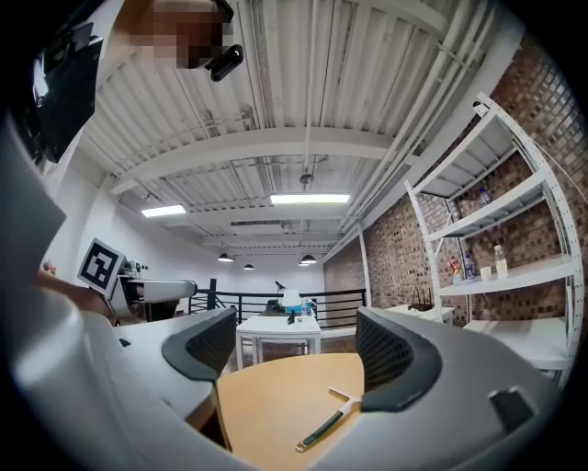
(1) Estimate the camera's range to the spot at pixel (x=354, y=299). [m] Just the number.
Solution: 3.894
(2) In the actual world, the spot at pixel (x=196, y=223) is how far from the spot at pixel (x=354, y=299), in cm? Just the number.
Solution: 515.4
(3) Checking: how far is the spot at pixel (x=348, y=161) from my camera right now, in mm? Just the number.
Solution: 2172
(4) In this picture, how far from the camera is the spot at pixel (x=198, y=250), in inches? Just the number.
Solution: 201.3
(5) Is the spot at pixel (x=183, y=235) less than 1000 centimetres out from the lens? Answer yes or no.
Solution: Yes
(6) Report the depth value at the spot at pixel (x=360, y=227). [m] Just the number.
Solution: 3.697
